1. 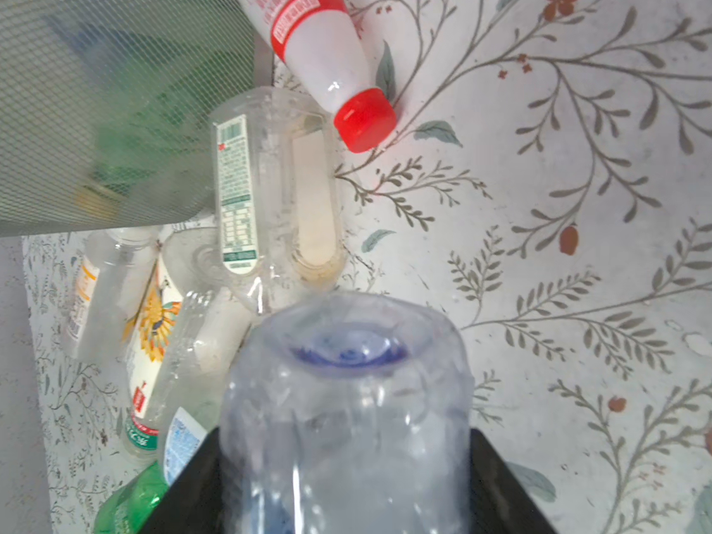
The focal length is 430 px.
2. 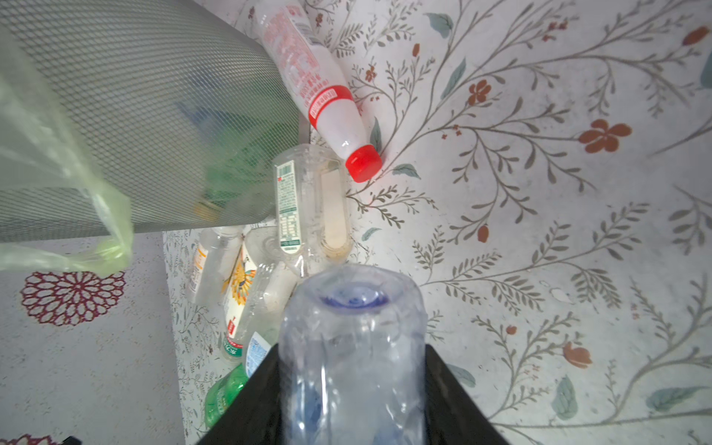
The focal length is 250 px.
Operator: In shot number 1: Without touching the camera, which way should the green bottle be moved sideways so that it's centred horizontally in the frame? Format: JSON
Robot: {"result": "right"}
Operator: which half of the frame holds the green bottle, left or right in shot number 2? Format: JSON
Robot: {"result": "left"}
